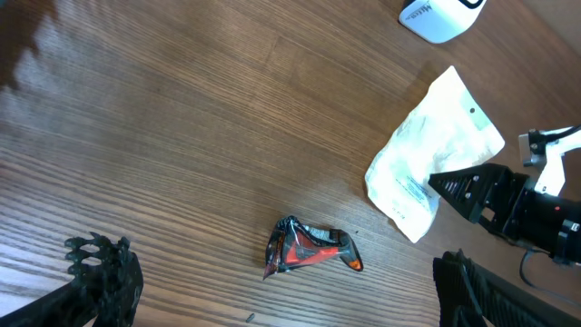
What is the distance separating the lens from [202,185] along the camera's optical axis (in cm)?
32.5

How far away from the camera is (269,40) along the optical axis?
0.346 m

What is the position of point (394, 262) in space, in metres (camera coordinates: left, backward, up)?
(-0.152, -0.433, -0.144)

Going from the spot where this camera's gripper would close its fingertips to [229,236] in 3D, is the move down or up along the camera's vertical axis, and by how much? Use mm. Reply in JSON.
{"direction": "down", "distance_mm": 49}

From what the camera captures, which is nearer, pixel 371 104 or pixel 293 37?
pixel 293 37

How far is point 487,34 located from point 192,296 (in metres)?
0.590

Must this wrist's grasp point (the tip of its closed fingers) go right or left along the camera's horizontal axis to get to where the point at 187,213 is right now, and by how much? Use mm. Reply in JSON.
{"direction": "left", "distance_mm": 112}

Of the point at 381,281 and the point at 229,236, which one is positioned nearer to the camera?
the point at 229,236

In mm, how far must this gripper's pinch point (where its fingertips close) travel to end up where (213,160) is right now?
251

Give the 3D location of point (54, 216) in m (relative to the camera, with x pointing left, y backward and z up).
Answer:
(0.224, -0.275, -0.049)

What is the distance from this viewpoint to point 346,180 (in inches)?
15.52

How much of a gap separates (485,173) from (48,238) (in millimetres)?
445

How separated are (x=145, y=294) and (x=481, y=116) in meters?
0.544

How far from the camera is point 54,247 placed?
27.7 cm

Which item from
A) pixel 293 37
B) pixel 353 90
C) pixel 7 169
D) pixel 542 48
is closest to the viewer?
pixel 7 169

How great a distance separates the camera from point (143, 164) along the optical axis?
30.1 cm

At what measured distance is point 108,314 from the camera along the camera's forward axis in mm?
81

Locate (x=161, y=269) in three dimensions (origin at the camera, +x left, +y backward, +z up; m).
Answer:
(0.140, -0.313, -0.112)

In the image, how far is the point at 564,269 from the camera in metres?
0.605

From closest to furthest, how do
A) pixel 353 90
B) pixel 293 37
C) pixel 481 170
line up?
pixel 481 170 → pixel 293 37 → pixel 353 90

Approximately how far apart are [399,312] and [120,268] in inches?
18.13

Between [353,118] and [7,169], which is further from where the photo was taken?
[353,118]

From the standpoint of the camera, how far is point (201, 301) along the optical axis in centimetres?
33.0

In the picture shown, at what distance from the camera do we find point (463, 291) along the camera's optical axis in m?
0.081

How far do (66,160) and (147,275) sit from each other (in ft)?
0.457

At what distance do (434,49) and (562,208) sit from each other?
0.897 feet

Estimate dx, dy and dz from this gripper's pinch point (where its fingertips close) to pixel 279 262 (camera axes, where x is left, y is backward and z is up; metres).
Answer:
(0.013, -0.241, -0.079)
